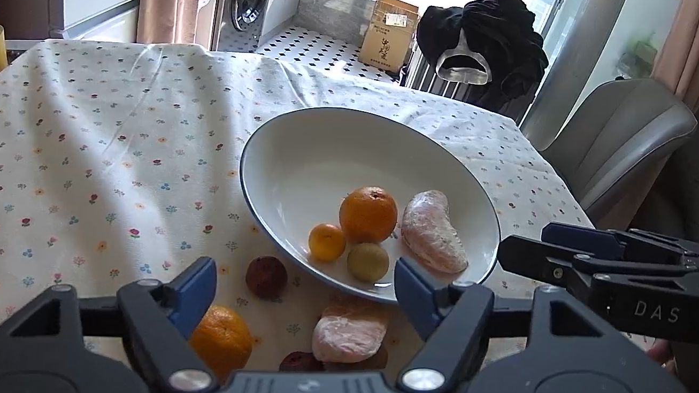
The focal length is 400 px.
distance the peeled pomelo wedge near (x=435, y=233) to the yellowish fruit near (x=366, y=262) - 6.3cm.
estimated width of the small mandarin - 2.6cm.
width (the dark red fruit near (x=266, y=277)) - 2.6cm.
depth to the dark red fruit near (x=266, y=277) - 23.4cm.
